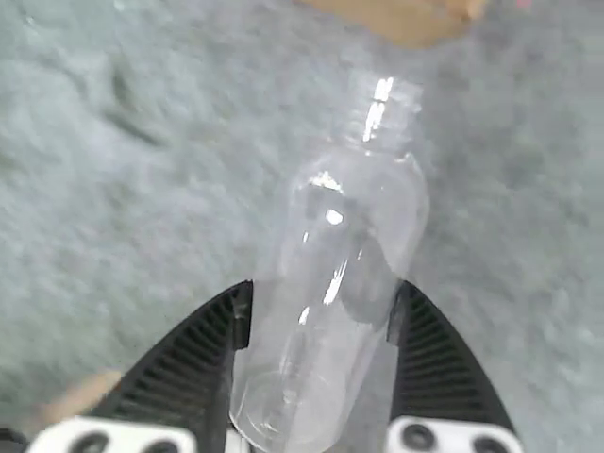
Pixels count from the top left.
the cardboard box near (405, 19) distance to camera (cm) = 18.2
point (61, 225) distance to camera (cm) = 19.2
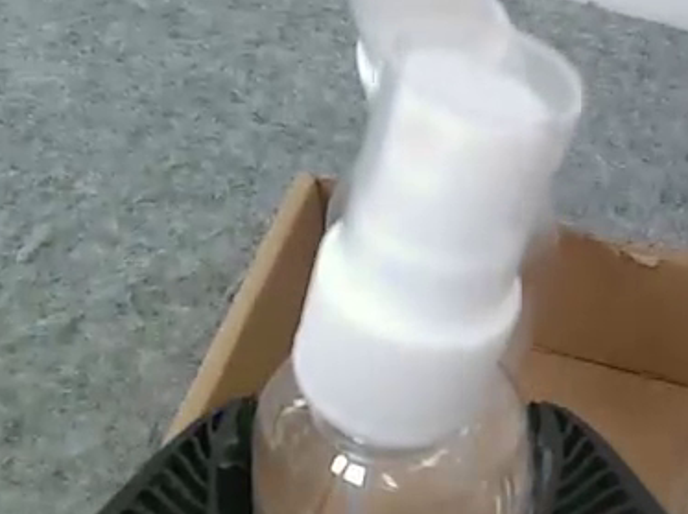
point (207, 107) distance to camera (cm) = 28.1
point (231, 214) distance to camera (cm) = 25.5
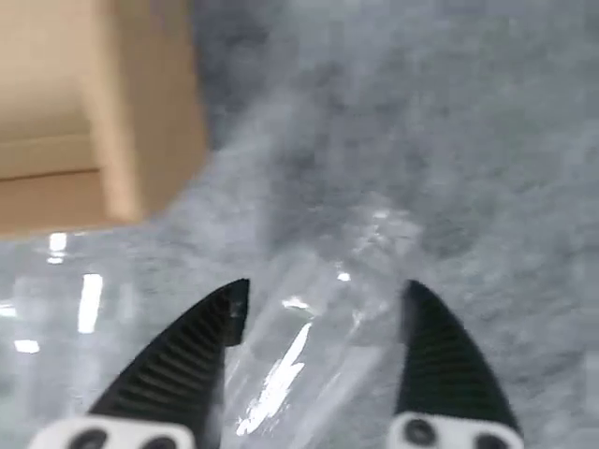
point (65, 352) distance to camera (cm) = 15.5
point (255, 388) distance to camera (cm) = 15.7
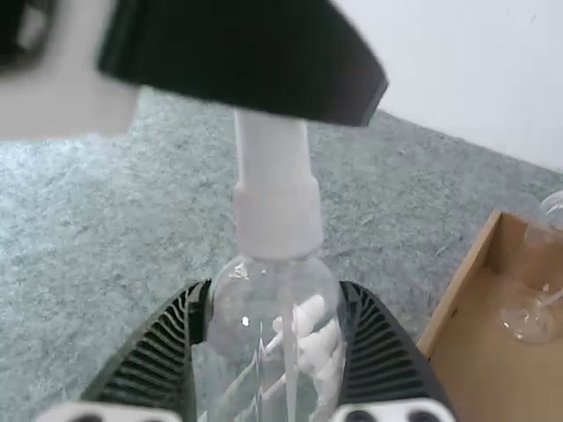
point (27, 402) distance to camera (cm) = 23.4
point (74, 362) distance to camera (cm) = 25.1
